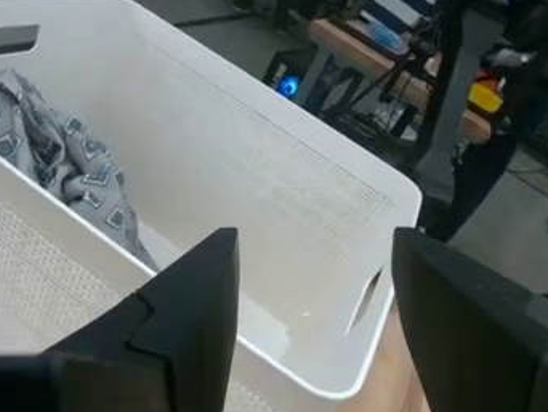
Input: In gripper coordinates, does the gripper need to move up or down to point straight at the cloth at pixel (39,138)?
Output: down
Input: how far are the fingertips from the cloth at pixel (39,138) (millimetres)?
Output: 345
